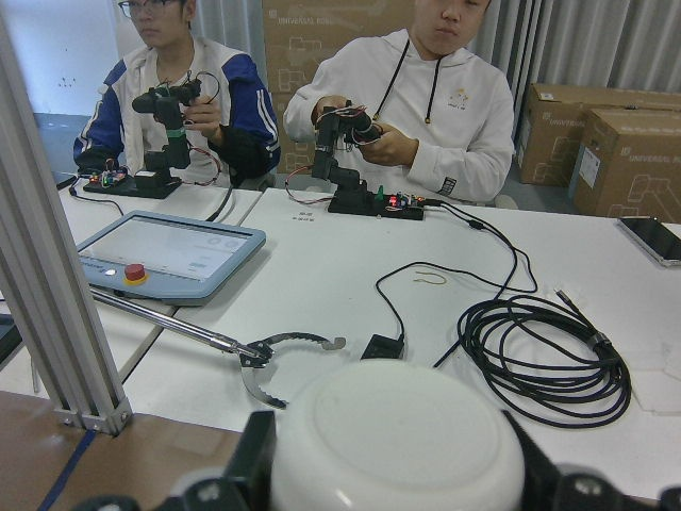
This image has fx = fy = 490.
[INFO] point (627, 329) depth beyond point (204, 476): 0.282m
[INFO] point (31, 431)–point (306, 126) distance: 1.061m
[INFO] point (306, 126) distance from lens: 1.377m
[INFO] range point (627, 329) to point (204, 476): 0.619m
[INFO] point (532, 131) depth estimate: 2.724m
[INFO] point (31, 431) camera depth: 0.483m
